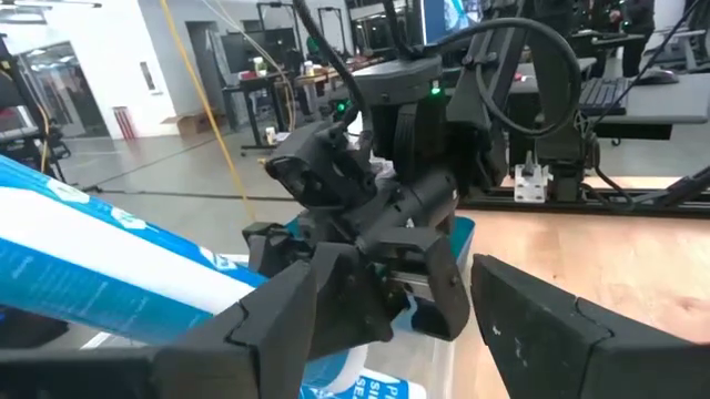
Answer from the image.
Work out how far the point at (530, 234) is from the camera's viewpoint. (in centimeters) 57.7 cm
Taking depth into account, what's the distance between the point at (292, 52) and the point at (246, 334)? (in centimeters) 510.0 cm
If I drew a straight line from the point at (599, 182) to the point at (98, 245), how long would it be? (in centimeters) 82.3 cm
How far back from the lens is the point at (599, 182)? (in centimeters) 71.2 cm
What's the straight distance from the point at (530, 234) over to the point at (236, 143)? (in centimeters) 500.3 cm
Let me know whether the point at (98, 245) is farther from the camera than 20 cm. Nope
